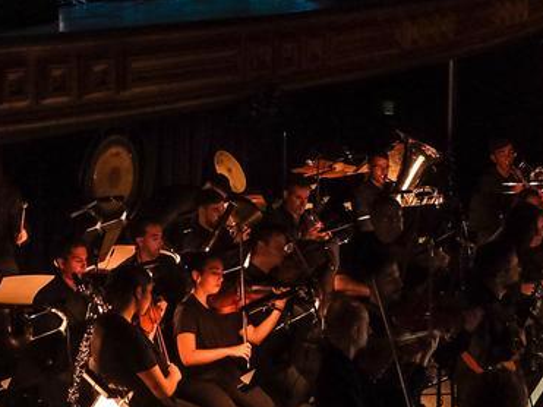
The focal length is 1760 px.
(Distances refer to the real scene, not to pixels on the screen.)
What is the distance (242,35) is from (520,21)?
189 inches

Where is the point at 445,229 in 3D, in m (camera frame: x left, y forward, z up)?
(-1.01, 10.37, -0.15)

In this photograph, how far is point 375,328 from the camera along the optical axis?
25.9 ft

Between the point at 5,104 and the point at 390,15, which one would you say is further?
the point at 390,15

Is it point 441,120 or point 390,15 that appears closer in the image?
point 390,15

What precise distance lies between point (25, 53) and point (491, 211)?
3.88 metres

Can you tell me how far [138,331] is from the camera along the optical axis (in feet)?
24.3

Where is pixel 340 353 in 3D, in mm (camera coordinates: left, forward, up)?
(-226, 5877, -496)

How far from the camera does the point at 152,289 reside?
8103 millimetres

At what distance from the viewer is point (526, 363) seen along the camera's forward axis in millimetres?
7294

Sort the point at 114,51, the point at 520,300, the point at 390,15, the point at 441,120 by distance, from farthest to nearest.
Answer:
1. the point at 441,120
2. the point at 390,15
3. the point at 114,51
4. the point at 520,300

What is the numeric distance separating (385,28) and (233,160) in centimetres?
135

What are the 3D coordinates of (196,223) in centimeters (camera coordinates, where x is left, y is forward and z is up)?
(41, 967, -11)

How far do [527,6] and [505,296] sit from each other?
7221mm

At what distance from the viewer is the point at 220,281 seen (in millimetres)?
7998

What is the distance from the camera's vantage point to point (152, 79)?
31.6 feet

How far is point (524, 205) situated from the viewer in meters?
9.19

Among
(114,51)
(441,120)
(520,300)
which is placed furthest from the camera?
(441,120)

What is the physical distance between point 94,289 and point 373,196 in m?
2.85

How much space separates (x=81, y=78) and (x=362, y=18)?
9.07ft

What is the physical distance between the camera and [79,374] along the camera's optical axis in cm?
737

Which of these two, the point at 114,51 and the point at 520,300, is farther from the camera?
the point at 114,51

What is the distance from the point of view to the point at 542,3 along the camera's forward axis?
15.2 metres
